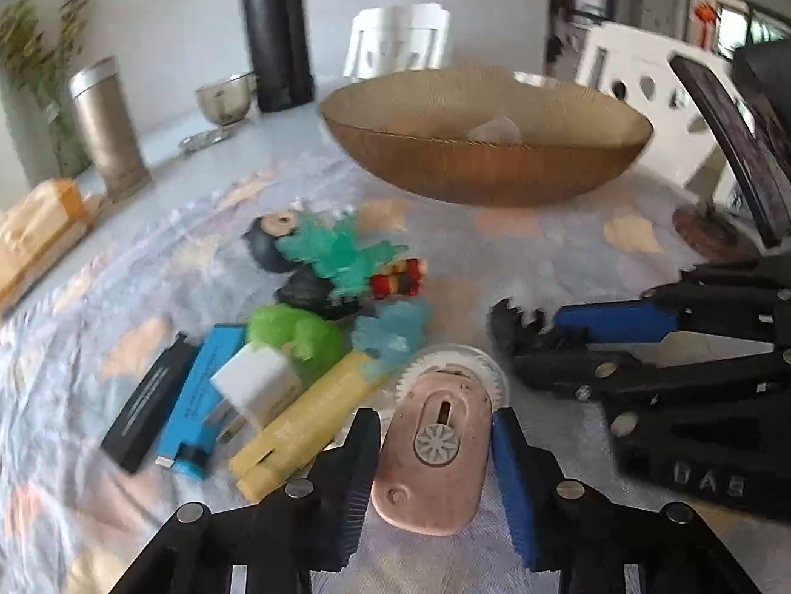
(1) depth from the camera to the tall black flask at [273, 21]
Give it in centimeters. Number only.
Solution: 39.7
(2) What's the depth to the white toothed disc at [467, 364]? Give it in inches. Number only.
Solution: 6.0
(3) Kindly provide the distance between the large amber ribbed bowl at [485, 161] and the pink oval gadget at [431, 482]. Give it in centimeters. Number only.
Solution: 15.1
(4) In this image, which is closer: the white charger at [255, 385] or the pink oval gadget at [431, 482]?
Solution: pink oval gadget
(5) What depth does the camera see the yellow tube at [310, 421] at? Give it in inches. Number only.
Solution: 5.4
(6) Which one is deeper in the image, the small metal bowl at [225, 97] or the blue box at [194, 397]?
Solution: small metal bowl
